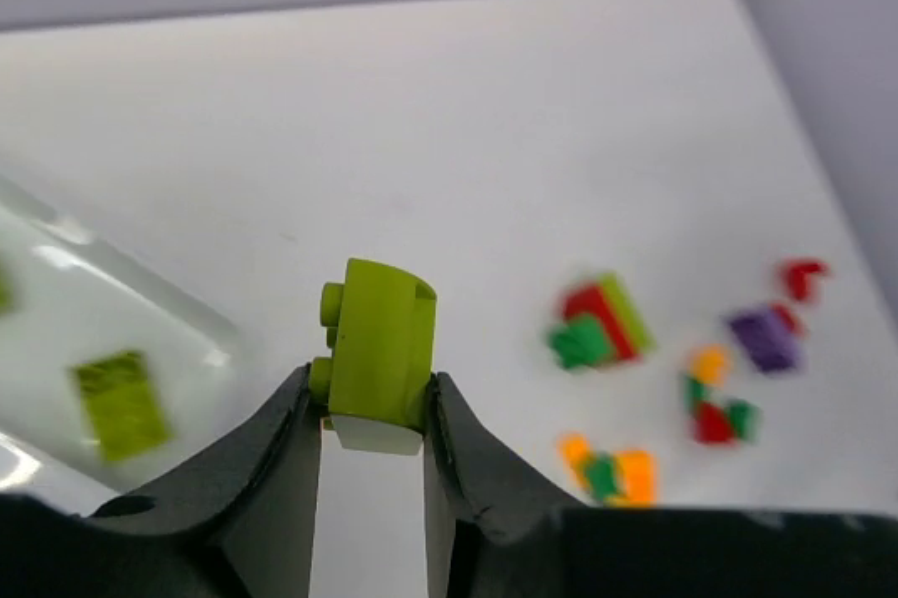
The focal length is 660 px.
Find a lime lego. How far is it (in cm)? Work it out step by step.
Position in the image: (377, 342)
Endpoints: (363, 417), (387, 265)
Span in pixels = √((387 - 363)² + (417 - 265)²) = 154 px
Actual span ≈ 3.2 cm
Depth = focal length × actual span / span in pixels = 660 × 3.2 / 154 = 13.7 cm
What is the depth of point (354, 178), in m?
0.410
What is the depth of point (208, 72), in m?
0.382
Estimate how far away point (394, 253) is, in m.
0.410
